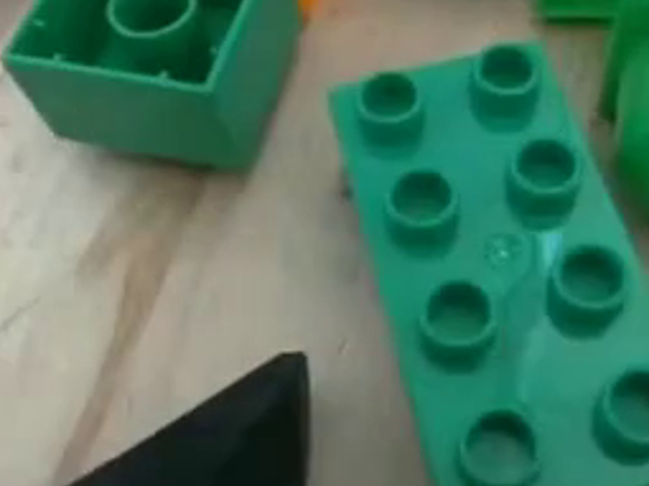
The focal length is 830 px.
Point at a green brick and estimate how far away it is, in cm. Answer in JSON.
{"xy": [523, 291], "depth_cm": 10.2}
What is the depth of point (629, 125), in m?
0.11
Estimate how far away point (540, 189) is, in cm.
10.3
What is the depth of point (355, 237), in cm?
12.6
